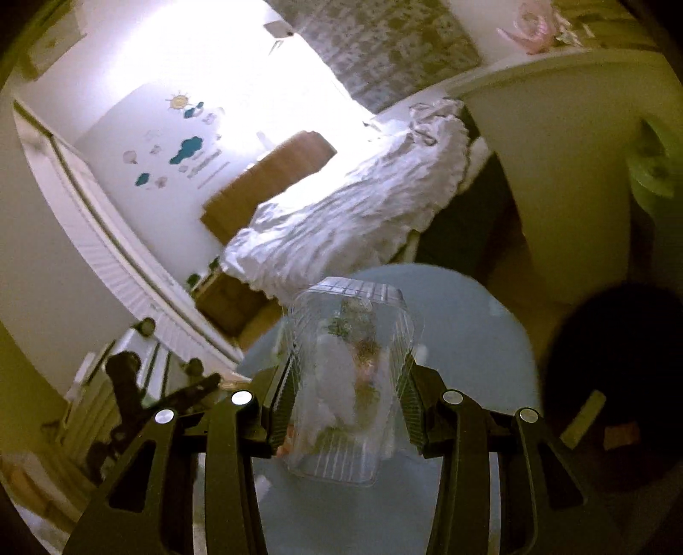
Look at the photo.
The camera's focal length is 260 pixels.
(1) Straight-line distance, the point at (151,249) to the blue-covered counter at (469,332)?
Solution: About 8.8ft
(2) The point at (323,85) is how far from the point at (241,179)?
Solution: About 4.1ft
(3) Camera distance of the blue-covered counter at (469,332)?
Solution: About 0.9ft
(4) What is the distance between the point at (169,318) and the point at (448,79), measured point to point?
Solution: About 7.6ft
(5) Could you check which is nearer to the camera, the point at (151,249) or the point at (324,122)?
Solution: The point at (151,249)
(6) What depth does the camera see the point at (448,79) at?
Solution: About 4.2ft
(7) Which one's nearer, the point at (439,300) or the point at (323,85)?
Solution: The point at (439,300)
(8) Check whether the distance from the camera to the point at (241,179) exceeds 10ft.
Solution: No
